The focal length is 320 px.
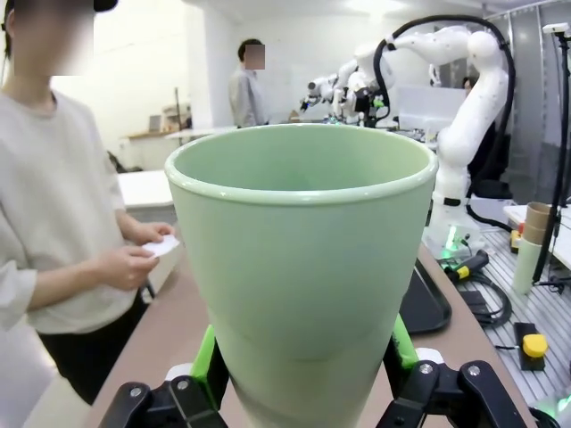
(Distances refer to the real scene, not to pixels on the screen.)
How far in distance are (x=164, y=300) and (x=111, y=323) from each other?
174 mm

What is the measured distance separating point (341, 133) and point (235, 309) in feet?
0.255

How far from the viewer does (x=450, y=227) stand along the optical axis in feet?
3.111

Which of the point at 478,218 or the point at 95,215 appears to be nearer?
the point at 95,215

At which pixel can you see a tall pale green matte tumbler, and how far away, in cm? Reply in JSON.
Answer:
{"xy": [302, 268], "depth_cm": 6.8}

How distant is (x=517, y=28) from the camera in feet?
8.347

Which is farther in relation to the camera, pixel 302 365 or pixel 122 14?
pixel 122 14

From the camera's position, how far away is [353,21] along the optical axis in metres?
4.376

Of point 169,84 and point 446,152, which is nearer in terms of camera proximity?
point 446,152

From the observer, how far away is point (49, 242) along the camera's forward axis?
512mm

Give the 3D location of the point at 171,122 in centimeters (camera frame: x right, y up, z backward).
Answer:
(-171.4, 145.9, -457.6)

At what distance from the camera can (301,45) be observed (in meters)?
4.702

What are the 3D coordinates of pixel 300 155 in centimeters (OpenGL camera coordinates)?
(0.6, 2.6, -13.0)

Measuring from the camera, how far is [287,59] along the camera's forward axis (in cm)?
483.0

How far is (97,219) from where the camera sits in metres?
0.633

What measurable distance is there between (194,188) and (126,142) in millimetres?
5213

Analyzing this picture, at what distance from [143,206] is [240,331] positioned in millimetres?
1285

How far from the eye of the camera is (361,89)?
959 mm
